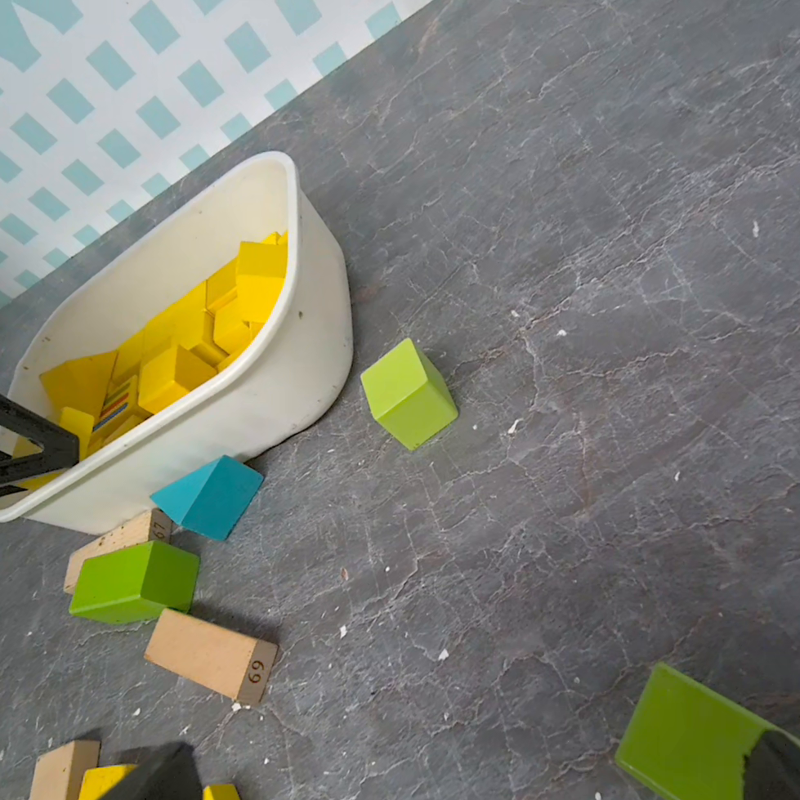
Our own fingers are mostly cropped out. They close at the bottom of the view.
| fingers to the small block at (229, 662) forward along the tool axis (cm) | 12.4 |
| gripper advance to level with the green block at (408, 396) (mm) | 167 |
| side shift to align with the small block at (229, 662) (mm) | left: 108 |
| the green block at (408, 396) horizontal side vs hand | left |
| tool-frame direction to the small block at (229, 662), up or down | down |
